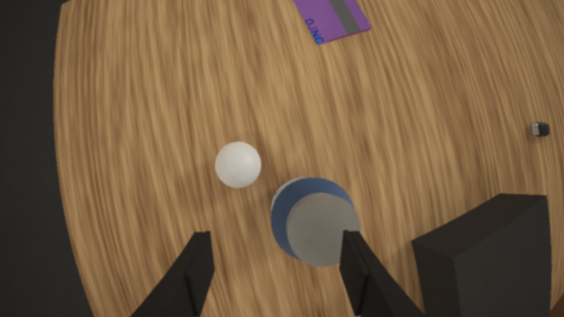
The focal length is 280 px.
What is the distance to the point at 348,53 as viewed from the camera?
0.707 ft

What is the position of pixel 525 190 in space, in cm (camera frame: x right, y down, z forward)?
(25.4, 3.4, 21.4)

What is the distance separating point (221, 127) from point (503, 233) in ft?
0.728

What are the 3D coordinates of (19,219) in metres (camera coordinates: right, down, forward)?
(-1.264, 0.294, 0.908)

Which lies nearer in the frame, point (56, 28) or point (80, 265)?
point (80, 265)

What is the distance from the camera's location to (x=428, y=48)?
219 mm

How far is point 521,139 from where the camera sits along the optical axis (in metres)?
0.217

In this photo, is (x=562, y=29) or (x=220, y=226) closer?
(x=220, y=226)

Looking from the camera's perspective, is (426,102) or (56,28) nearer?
(426,102)

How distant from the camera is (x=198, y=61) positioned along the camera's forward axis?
0.211 meters

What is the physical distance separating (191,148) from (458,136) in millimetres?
226

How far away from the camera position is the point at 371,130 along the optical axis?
211mm

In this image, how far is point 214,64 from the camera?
0.211 meters

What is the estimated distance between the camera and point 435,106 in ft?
0.706

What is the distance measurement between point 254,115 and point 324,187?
0.327ft

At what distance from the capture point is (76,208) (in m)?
0.199

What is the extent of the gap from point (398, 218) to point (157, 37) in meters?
0.253
